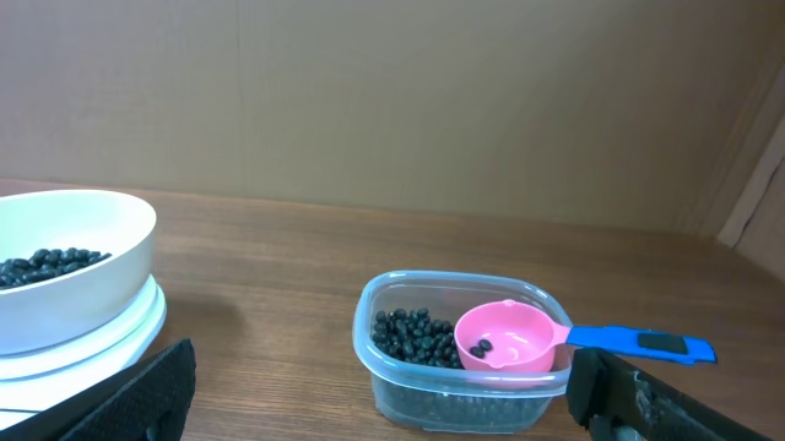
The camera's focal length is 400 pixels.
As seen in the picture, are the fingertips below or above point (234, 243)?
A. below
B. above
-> A. below
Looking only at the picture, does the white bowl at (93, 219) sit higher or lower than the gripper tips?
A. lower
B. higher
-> B. higher
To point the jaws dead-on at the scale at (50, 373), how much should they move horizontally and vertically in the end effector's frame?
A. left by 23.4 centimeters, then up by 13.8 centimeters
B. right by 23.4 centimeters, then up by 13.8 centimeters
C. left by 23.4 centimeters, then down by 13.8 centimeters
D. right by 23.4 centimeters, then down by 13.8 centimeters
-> C. left by 23.4 centimeters, then down by 13.8 centimeters
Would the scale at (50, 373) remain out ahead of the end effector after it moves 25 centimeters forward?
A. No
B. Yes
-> A. No
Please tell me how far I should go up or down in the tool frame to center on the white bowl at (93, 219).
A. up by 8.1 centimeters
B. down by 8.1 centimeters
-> B. down by 8.1 centimeters
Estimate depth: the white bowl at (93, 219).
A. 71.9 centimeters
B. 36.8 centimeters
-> B. 36.8 centimeters
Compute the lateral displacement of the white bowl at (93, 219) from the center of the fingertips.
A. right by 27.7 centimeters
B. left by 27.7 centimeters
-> B. left by 27.7 centimeters
